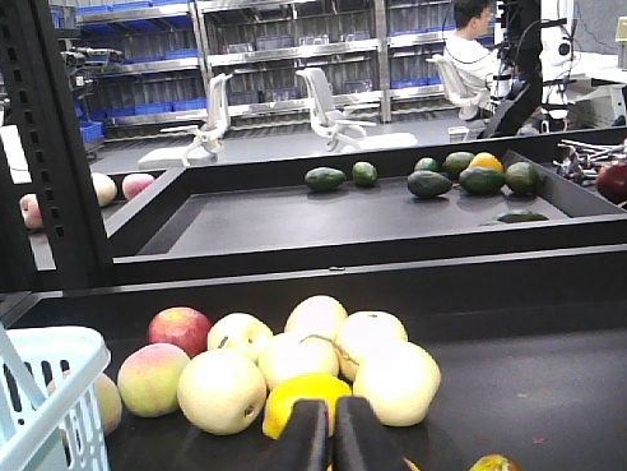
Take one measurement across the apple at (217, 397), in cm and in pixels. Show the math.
Actual span ≈ 8.1 cm
Endpoints: (202, 429), (240, 353)
Span in pixels = √((240 − 202)² + (429 − 353)²) = 85 px
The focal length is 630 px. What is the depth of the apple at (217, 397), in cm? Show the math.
Distance = focal length × actual span ÷ span in pixels = 630 × 8.1 ÷ 85 = 60.0 cm
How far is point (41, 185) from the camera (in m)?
0.82
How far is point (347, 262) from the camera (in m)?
0.93
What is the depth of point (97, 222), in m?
0.90
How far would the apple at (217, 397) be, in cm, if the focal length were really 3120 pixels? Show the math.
Distance = focal length × actual span ÷ span in pixels = 3120 × 8.1 ÷ 85 = 297.3 cm
